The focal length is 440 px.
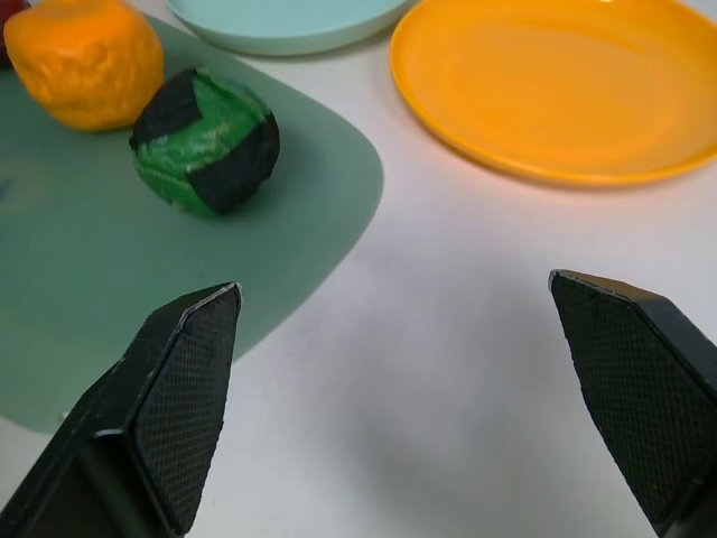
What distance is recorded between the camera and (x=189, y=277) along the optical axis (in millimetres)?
197

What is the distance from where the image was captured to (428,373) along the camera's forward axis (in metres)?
0.17

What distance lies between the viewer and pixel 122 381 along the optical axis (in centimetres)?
6.1

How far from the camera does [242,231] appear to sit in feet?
0.69

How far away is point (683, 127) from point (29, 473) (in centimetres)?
30.5

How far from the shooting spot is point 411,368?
0.561 feet

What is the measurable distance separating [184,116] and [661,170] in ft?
0.71

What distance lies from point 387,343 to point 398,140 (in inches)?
4.76

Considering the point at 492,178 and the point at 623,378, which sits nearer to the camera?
the point at 623,378

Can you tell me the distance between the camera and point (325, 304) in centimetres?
19.0

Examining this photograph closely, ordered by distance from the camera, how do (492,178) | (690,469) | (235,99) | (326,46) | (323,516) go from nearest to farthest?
(690,469), (323,516), (235,99), (492,178), (326,46)

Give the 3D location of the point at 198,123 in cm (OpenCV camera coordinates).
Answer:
(-6.1, -5.7, 17.6)

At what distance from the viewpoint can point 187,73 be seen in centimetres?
18.6

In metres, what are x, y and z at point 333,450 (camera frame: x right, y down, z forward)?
(-0.007, 0.064, 0.155)

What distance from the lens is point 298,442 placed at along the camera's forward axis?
157 mm

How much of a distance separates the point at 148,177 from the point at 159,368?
0.14m

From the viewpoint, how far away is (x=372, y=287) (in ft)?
0.64

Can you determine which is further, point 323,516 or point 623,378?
point 323,516

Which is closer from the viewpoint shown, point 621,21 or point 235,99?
point 235,99

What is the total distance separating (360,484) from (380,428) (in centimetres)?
2.0

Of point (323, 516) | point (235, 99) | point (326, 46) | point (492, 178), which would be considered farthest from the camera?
point (326, 46)

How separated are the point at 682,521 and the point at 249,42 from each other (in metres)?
0.30

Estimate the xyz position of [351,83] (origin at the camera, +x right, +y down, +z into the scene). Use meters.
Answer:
(-0.001, -0.116, 0.277)
